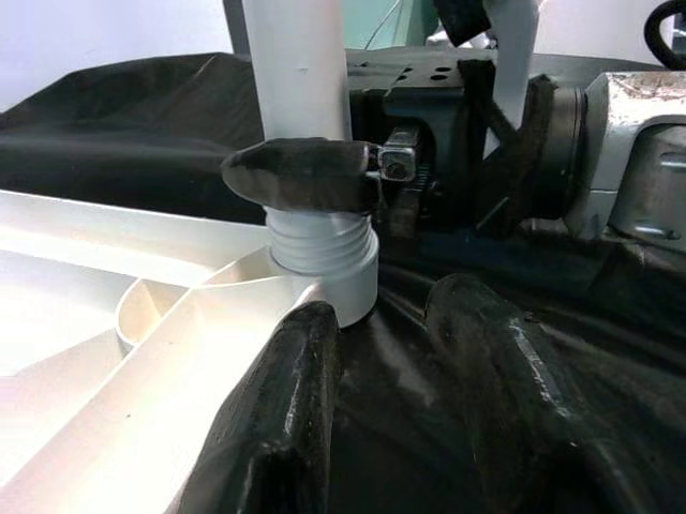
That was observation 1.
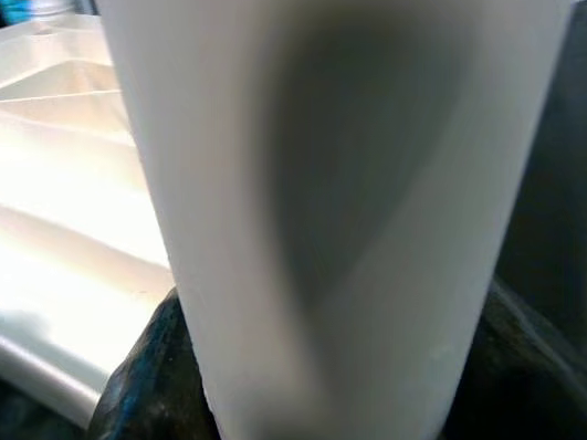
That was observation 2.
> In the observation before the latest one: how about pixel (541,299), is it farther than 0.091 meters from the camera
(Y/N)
Y
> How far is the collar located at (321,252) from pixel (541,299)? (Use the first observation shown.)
About 0.111 meters, straight-line.
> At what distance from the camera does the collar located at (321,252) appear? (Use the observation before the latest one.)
Approximately 0.172 meters.
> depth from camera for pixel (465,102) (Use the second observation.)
About 0.048 meters.
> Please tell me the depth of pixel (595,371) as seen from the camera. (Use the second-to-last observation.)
It's roughly 0.177 meters from the lens.
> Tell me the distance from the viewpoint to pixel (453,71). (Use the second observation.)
I'd say 0.045 meters.
